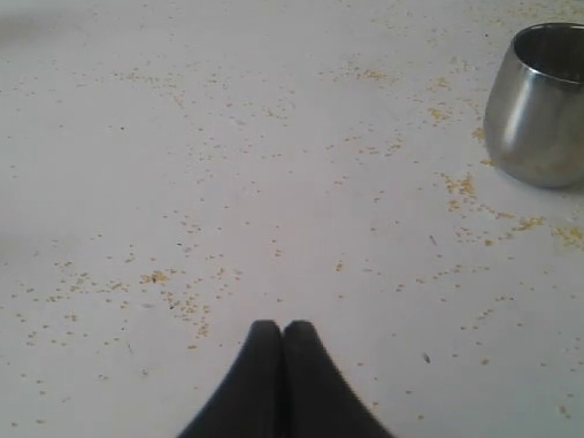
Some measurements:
Where along the depth axis is point (347,236), counting from the camera? Answer in a sentence.
Answer:
The depth of point (347,236) is 12.7 inches.
Where along the depth axis is point (12,314), counting from the camera? Answer in a sentence.
Answer:
The depth of point (12,314) is 11.4 inches.
Where along the depth axis is point (408,404), counting from the camera? Answer in a sentence.
Answer:
The depth of point (408,404) is 9.7 inches.
